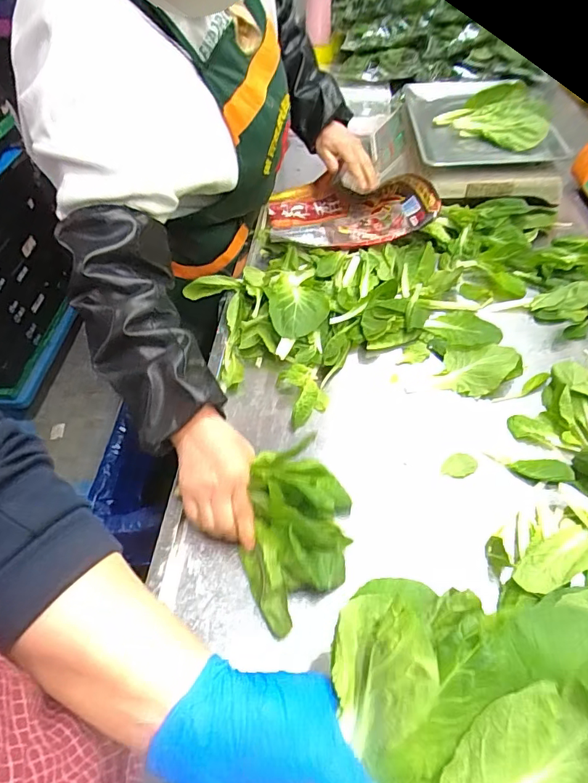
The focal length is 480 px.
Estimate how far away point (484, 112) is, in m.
0.854
